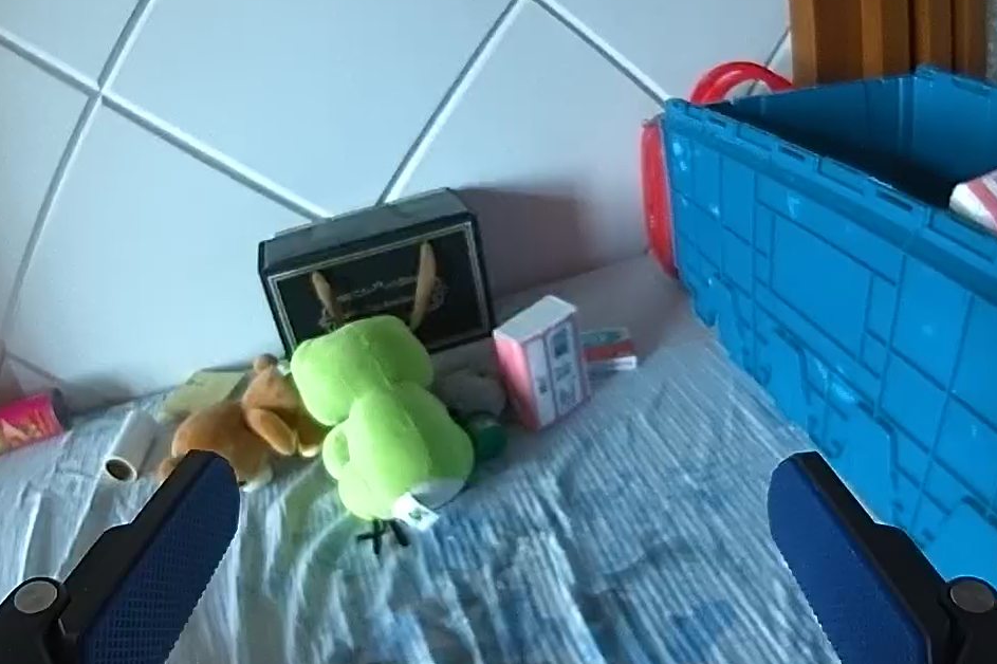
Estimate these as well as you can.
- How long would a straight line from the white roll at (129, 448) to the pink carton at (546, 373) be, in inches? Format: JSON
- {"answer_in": 20.5}
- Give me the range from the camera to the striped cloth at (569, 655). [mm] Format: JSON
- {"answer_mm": 435}
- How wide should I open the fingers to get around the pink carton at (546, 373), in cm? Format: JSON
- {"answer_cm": 8.9}
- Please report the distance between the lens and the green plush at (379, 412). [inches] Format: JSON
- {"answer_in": 22.9}
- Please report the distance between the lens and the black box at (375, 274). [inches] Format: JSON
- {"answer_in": 31.0}
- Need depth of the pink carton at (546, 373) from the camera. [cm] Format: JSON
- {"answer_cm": 67.0}
